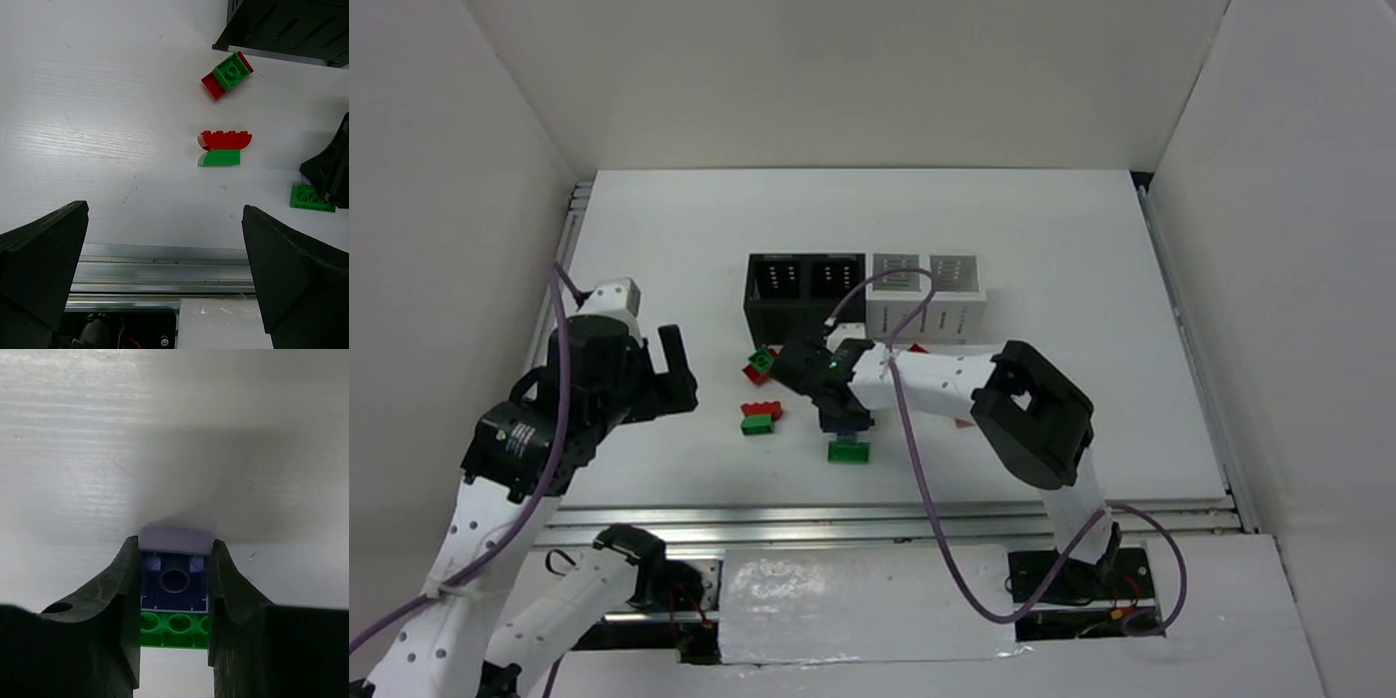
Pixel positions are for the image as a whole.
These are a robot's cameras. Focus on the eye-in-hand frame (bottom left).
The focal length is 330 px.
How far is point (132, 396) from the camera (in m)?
0.127
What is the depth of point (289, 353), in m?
0.122
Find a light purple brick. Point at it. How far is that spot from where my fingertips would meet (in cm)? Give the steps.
Where the fingertips would meet: at (178, 547), depth ≈ 14.9 cm
Light purple brick: at (176, 573), depth ≈ 14.4 cm
Forward = object depth − fingertip depth = 14.4 − 14.9 = -0.5 cm
Right of the fingertips ≈ -0.1 cm
Down from the fingertips ≈ 1.1 cm
Distance = √(forward² + right² + down²) = √((-0.5)² + (-0.1)² + 1.1²) = 1.2 cm
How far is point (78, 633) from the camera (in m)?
0.066
